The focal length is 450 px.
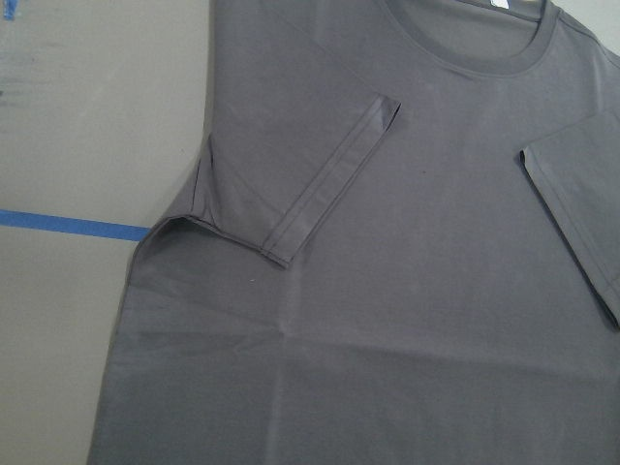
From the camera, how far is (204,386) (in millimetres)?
291

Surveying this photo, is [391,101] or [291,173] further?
[391,101]

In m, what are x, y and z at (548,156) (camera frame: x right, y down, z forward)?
(0.216, -0.071, 0.408)

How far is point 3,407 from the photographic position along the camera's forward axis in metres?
0.261

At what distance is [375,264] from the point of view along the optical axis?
1.117 feet

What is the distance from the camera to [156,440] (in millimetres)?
277

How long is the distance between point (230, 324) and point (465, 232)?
0.201 m

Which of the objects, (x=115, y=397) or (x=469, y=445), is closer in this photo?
(x=115, y=397)

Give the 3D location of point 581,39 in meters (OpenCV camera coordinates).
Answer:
(0.279, -0.201, 0.460)

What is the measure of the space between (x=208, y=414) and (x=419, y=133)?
272mm

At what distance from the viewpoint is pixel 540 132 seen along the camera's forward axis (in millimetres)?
416

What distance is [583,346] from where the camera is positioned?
1.204 ft

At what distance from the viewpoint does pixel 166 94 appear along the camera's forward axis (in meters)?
0.335

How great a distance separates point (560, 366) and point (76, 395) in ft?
1.150

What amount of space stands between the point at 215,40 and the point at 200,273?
0.188 metres

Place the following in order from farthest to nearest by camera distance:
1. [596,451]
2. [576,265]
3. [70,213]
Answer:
[576,265] → [596,451] → [70,213]

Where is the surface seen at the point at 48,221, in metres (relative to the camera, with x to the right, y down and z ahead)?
(-0.170, -0.009, 0.292)

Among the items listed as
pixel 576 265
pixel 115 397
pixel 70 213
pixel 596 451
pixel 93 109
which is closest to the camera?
pixel 115 397

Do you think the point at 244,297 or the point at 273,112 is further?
the point at 273,112

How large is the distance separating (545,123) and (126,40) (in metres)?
0.370

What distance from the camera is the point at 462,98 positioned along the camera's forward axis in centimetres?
40.3

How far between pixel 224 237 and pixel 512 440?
0.259 meters

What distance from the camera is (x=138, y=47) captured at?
33.9cm
